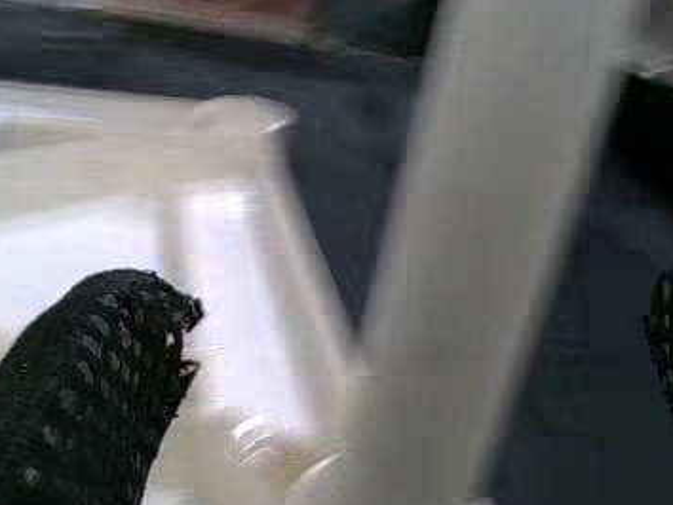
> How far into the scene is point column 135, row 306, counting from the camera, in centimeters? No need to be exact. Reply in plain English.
Point column 135, row 306 appears at a camera distance of 9 cm.
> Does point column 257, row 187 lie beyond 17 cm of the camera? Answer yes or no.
yes
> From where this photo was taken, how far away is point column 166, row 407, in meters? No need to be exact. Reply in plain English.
Point column 166, row 407 appears at a camera distance of 0.09 m.
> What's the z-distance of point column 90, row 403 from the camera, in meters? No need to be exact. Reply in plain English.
Point column 90, row 403 sits 0.07 m from the camera.
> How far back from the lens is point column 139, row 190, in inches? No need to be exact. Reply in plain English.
Along the camera's viewing axis, point column 139, row 190 is 15 in out.
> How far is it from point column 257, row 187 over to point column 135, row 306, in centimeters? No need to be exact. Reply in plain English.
Between point column 257, row 187 and point column 135, row 306, the distance is 32 cm.
